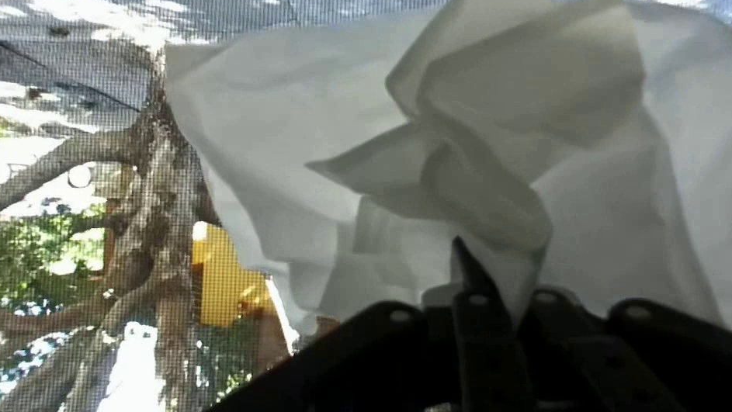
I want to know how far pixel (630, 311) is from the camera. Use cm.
approximately 11.9 centimetres
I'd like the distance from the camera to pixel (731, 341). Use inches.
approximately 4.3 inches
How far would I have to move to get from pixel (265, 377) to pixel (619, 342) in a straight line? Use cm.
approximately 6.4 centimetres
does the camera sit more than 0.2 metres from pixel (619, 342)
no
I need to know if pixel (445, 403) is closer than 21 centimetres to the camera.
yes
